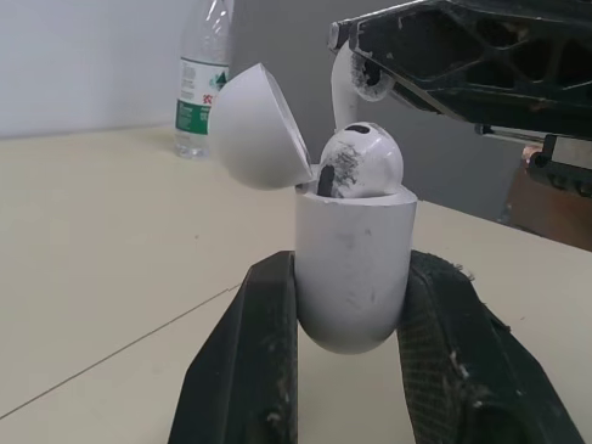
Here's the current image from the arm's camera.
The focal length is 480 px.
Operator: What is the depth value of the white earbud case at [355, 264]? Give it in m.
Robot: 0.077 m.
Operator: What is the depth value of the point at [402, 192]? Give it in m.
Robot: 0.080 m.
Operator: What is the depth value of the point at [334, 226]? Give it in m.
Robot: 0.076 m.
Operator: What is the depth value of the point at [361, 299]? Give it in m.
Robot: 0.079 m.
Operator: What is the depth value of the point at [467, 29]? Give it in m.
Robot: 0.083 m.
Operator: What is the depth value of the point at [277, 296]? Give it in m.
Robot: 0.075 m.
